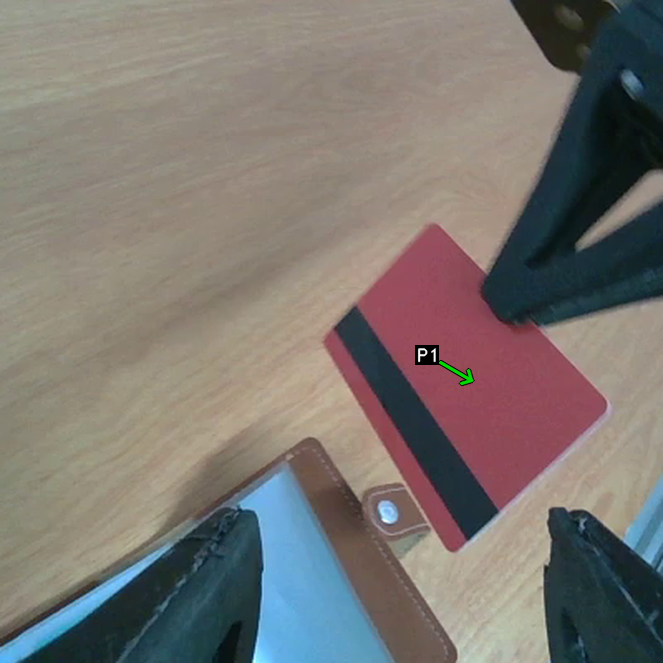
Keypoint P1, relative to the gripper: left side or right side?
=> Right.
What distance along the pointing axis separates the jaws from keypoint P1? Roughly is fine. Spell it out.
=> Eight centimetres.
